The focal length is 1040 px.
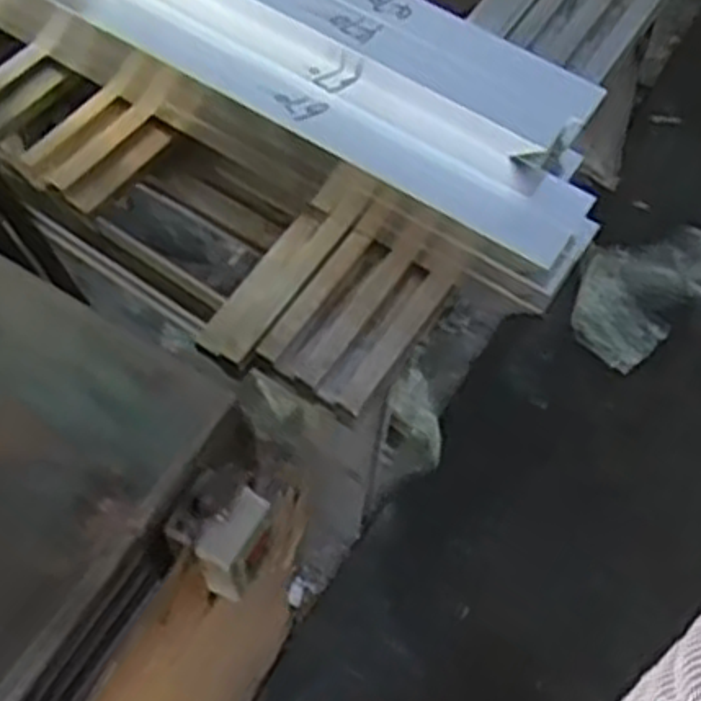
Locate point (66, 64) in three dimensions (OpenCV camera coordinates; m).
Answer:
(-0.261, -0.263, 0.941)

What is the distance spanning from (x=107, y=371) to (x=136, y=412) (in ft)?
0.11

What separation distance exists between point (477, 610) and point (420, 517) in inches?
5.19

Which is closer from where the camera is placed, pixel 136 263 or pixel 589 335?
pixel 136 263

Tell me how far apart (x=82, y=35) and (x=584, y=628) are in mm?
887

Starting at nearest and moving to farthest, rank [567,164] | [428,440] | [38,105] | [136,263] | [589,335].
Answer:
1. [567,164]
2. [38,105]
3. [136,263]
4. [428,440]
5. [589,335]

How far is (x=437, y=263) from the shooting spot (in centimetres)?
86.1

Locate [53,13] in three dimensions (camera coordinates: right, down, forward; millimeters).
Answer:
(-262, -296, 899)

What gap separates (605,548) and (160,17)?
84.4 cm

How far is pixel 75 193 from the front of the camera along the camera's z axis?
1017 mm

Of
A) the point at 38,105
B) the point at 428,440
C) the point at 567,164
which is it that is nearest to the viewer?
the point at 567,164

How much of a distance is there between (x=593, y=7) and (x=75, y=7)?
50.8cm

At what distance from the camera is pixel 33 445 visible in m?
0.60

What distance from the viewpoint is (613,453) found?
1394mm

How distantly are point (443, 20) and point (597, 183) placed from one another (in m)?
0.73

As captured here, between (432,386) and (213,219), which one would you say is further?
(432,386)

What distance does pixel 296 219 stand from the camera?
91.5cm

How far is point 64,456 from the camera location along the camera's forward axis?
604mm

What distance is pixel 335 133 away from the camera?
0.82 m

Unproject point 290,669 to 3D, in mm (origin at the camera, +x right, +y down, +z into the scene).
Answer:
(-73, 383, 1263)

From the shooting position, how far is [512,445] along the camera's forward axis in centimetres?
138.0

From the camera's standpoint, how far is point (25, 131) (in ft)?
3.30

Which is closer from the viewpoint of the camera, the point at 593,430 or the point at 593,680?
the point at 593,680
